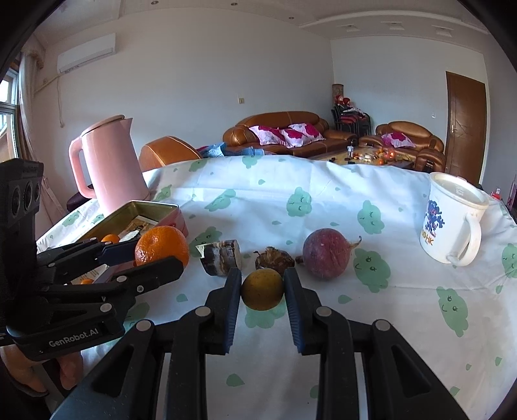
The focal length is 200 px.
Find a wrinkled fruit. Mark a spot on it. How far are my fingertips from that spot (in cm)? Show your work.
Where the fingertips would meet: pixel (262, 277), depth: about 12.9 cm
Wrinkled fruit: pixel (274, 257), depth: about 20.3 cm
Ahead = object depth - fingertip depth = 20.3 - 12.9 = 7.4 cm
Right of the fingertips: about 1.3 cm
Down from the fingertips: about 0.0 cm
Straight-line distance = sqrt(ahead^2 + right^2 + down^2) = sqrt(7.4^2 + 1.3^2 + 0.0^2) = 7.5 cm
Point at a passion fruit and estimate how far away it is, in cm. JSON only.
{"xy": [327, 254], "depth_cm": 17.3}
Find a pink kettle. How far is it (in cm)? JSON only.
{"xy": [110, 165], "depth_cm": 32.5}
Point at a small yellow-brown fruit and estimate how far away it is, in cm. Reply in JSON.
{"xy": [262, 289], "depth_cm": 10.8}
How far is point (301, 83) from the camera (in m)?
3.018
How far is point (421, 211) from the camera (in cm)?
24.5
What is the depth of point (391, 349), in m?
0.050
